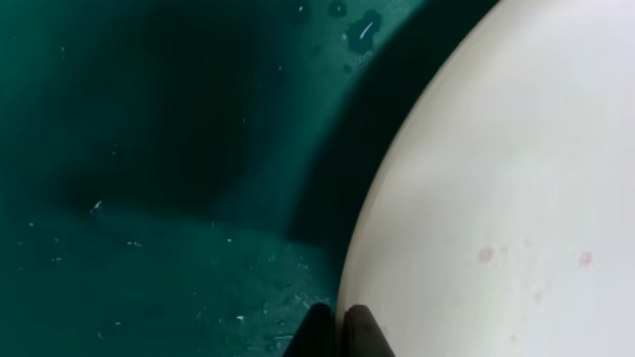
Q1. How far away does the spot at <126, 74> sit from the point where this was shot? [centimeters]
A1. 10.0 centimeters.

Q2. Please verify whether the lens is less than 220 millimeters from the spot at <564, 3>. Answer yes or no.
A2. Yes.

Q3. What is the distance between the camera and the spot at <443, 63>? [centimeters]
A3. 10.1 centimeters.

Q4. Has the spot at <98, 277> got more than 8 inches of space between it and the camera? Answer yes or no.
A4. No.

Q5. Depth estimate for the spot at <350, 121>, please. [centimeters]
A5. 10.8 centimeters.

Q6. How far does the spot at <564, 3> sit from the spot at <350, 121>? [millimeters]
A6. 55 millimeters.

